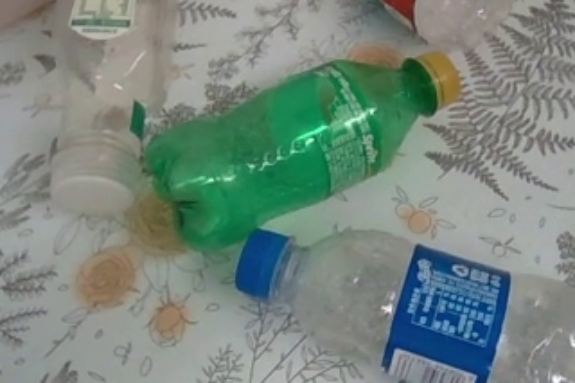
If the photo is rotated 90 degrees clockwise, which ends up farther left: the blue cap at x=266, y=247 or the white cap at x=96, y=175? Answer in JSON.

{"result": "the blue cap"}

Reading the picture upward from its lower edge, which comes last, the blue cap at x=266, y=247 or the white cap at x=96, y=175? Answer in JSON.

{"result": "the white cap"}

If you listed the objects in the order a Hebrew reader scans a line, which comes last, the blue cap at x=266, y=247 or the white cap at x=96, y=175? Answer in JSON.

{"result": "the white cap"}

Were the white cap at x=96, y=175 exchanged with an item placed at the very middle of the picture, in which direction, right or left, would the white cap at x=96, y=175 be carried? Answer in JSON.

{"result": "right"}

